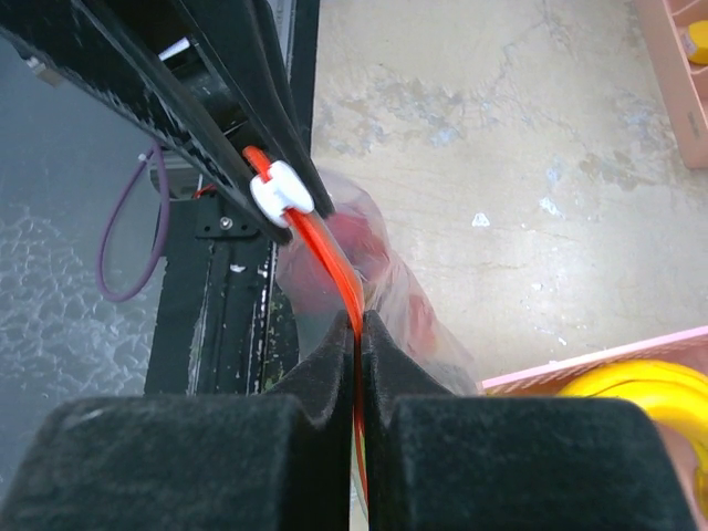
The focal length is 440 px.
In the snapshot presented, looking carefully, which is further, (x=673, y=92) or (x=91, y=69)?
(x=673, y=92)

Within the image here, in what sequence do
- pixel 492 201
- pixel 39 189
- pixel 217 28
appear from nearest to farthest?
1. pixel 217 28
2. pixel 492 201
3. pixel 39 189

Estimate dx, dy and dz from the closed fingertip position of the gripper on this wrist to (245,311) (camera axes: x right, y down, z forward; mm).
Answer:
(-113, 24, 278)

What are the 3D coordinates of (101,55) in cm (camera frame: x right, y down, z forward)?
(-5.9, -4.9, 9.7)

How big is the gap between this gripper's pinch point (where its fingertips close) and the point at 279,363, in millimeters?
281

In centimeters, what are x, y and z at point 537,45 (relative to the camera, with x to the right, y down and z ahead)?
(20.7, -26.6, 50.7)

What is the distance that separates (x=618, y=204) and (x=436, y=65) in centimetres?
25.8

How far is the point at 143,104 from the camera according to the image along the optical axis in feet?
0.34

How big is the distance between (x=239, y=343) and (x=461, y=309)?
8.42 inches

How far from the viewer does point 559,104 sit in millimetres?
475

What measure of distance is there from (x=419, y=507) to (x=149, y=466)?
20mm

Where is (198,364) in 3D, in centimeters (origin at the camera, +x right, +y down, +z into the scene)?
(-15.4, 8.8, 40.9)

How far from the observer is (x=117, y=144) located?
513 mm

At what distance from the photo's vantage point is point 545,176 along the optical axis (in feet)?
1.47

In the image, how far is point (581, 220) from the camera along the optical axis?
0.43 meters

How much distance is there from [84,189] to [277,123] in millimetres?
484

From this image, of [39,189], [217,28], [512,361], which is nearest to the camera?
[217,28]

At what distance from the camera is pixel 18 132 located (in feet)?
1.75

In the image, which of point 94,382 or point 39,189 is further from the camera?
point 39,189

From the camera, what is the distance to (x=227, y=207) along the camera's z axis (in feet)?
1.51

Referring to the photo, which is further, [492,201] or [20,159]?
[20,159]

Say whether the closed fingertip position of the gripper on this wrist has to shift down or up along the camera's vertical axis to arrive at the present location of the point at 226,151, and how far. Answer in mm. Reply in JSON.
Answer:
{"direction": "up", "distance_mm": 47}

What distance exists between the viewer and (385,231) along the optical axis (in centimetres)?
44.4

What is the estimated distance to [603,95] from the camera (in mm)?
474

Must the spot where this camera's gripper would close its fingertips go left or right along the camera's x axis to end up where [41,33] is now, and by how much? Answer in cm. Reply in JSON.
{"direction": "left", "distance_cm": 7.0}

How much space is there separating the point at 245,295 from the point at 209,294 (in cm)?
3.6

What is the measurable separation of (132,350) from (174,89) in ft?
1.27
